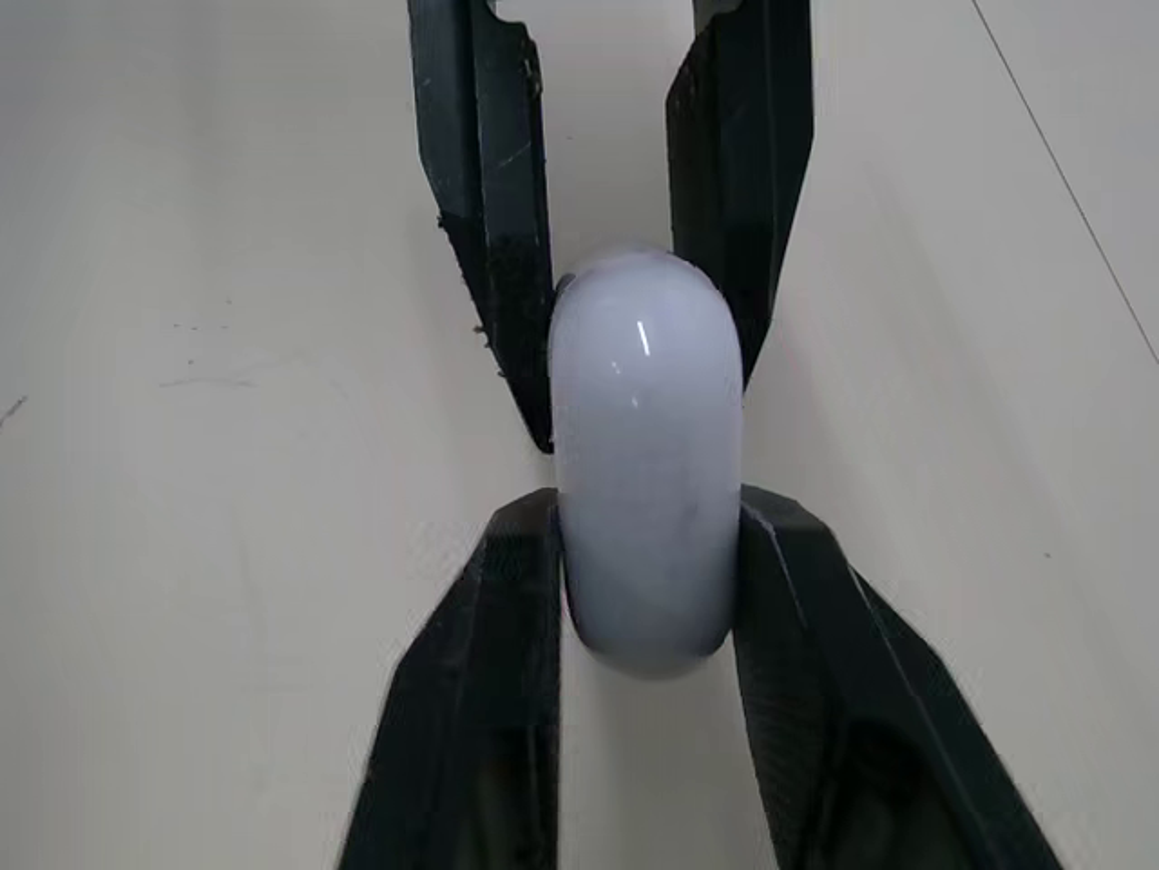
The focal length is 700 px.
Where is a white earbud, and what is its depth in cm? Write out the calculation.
Pixel: (645, 352)
Opposite edges: (639, 250), (663, 675)
Size in the image = sqrt((663 - 639)^2 + (675 - 250)^2) = 426 px
Actual size: about 4.8 cm
Depth = focal length * actual size / size in the image = 700 * 4.8 / 426 = 7.9 cm
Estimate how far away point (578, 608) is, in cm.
8.0
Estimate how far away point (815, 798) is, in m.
0.064
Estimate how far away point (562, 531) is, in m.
0.082
